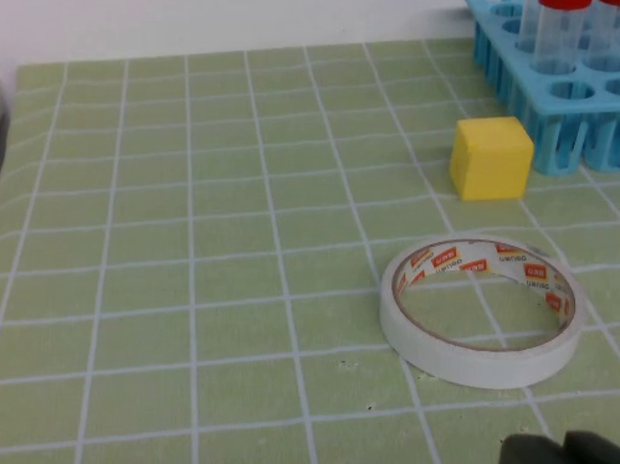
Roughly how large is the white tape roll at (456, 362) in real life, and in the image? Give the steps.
True span ≈ 9.4 cm
Edge pixels: (380, 312), (584, 312)
Span in the image = 584 - 380 = 204 px
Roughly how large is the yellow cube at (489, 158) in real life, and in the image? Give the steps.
True span ≈ 4.9 cm
Edge pixels: (451, 160), (532, 156)
Span in the image = √((532 - 451)² + (160 - 156)²) = 81 px
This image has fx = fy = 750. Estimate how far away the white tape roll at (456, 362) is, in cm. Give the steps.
Depth = focal length · true span / span in the image = 750 · 9.4 / 204 = 34.6 cm
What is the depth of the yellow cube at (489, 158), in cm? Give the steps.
Depth = focal length · true span / span in the image = 750 · 4.9 / 81 = 45.4 cm
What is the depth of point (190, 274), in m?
0.421
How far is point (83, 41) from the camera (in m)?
0.653
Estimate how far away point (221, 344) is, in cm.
37.5
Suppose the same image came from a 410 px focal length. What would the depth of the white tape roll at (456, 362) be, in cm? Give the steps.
Depth = focal length · true span / span in the image = 410 · 9.4 / 204 = 18.9 cm
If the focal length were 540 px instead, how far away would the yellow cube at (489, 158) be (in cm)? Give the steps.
Depth = focal length · true span / span in the image = 540 · 4.9 / 81 = 32.7 cm
